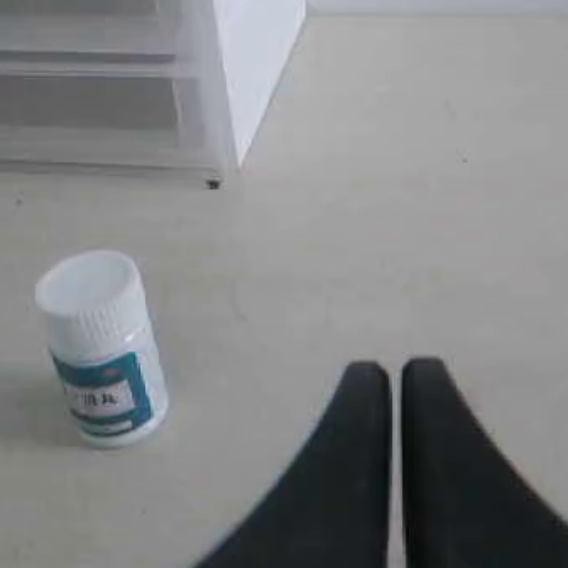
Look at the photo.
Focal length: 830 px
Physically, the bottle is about 80 mm in length.
